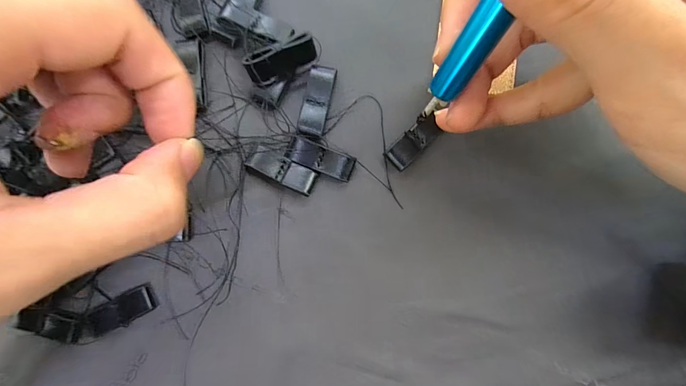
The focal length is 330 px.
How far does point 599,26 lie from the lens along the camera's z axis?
65 millimetres

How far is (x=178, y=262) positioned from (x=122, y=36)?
3.54 inches

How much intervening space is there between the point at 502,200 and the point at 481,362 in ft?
0.218

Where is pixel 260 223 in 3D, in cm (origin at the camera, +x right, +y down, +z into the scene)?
(-3.4, 1.2, 13.5)

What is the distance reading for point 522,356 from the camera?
13.2 cm

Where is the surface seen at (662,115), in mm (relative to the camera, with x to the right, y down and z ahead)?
(67, -16, 68)

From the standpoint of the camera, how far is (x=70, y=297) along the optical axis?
13.7 centimetres

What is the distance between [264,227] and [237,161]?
0.097ft

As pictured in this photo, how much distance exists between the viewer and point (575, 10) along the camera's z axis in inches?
2.54

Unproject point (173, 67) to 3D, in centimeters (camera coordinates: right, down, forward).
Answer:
(-4.7, -3.5, 9.0)

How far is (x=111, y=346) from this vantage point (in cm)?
13.7

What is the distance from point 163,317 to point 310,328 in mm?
61

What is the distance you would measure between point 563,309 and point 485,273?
0.034m

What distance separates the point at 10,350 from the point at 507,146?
223 millimetres

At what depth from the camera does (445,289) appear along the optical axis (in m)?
0.138

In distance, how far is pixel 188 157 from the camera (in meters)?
0.095

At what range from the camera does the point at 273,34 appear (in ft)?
0.423

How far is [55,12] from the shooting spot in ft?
0.211

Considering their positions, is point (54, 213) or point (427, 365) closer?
point (54, 213)

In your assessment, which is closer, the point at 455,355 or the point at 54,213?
the point at 54,213

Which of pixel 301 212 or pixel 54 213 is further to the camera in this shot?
pixel 301 212
